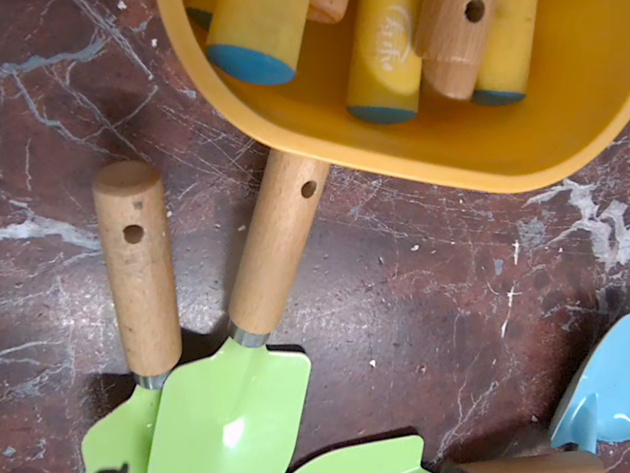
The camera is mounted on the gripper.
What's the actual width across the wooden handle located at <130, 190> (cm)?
2.2 cm

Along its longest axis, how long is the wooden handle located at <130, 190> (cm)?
8.2 cm

